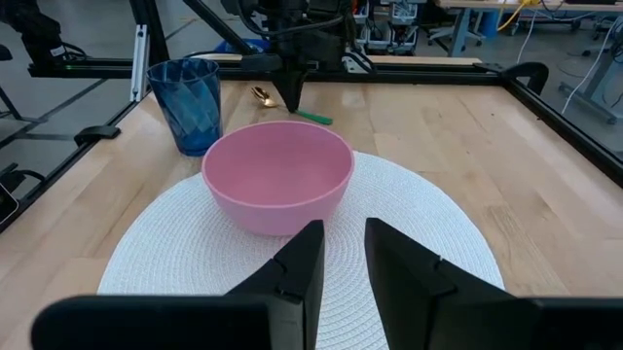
Operator: Scanning the image from right to left, would you reach the blue cup before or after the gripper?
Options: before | after
Robot: after
Operator: To set a sponge in the opposite half of the image from the blue cup, should the robot put it in the right or left half?
Options: left | right
Robot: right
Operator: Which way should the placemat at <185, 254> slide to get closer to the centre of the photo, left or right?
Options: right | left
Robot: right
